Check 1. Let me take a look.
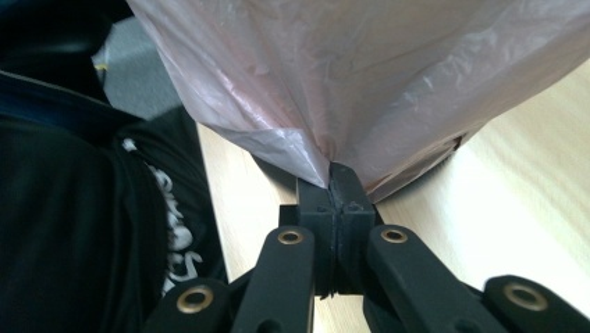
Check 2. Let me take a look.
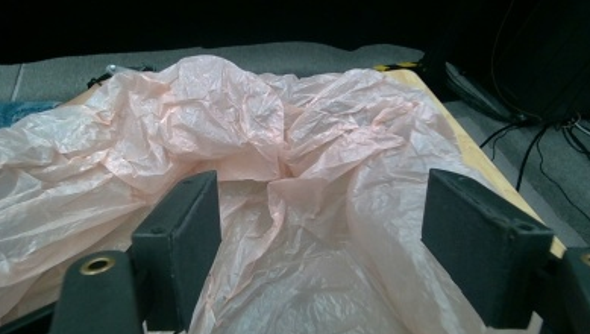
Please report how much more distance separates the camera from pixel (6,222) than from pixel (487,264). 47 mm
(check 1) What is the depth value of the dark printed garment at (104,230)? 261 mm
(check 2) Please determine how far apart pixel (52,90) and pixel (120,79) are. 1595 mm
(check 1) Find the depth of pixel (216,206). 249 mm
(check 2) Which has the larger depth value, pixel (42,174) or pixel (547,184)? pixel (547,184)
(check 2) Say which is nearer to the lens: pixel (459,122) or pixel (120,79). pixel (120,79)
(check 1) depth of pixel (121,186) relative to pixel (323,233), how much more 216 mm
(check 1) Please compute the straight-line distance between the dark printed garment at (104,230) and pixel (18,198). 64 mm
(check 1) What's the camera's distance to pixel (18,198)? 225 mm
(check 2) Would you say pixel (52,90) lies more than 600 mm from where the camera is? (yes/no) yes
